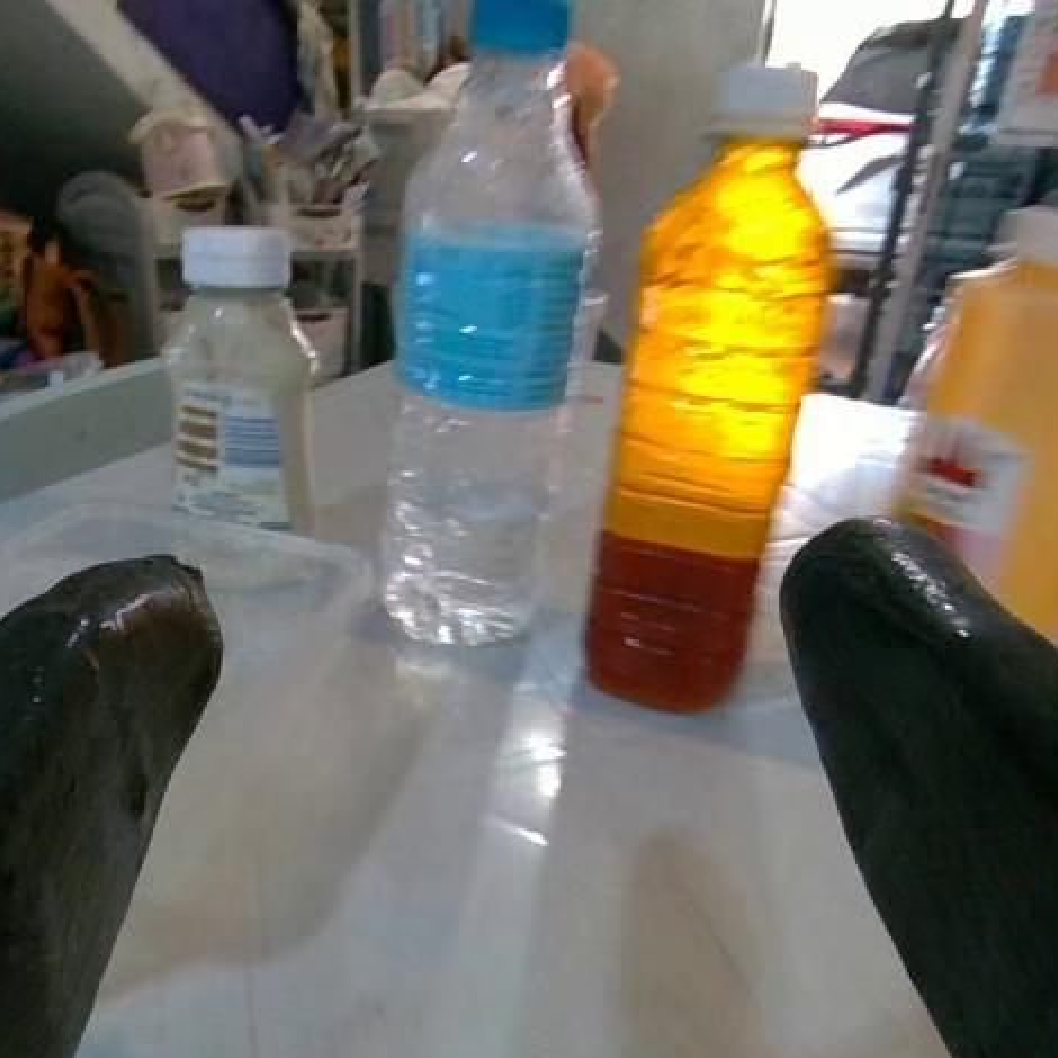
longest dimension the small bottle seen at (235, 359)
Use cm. 11.2
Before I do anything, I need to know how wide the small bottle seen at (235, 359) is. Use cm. 5.3
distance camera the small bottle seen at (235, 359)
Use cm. 34.5
